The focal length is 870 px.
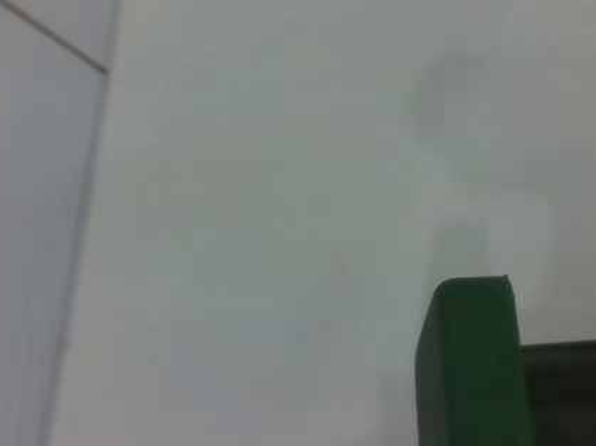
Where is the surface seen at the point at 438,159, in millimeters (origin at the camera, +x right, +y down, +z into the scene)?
(54, -24, 335)

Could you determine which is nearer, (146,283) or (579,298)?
(579,298)

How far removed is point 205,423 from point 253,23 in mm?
184

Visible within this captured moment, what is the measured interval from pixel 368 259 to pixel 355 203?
25 mm

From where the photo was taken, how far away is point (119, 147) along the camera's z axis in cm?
42.5

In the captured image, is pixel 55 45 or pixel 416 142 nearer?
pixel 416 142

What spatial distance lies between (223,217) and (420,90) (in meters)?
0.100

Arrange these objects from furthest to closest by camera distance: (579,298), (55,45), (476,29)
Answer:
(55,45), (476,29), (579,298)

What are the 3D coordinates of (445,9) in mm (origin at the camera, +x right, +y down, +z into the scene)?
(60, -87, 355)

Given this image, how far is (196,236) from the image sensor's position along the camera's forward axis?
1.254ft

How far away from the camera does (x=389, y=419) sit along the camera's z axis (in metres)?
0.314

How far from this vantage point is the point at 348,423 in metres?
0.322

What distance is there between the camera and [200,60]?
0.417 meters

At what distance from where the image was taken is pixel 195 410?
355mm

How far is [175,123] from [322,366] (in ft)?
0.478

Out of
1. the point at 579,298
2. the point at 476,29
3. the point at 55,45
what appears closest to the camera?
the point at 579,298

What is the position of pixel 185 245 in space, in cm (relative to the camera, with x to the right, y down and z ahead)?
(-5.0, 1.0, 38.4)

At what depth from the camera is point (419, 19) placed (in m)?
0.360

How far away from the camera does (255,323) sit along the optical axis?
0.352 m

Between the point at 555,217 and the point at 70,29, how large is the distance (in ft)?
0.839

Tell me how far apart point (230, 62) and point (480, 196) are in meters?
0.146

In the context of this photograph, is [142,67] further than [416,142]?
Yes

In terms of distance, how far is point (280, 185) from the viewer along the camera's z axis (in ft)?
1.207
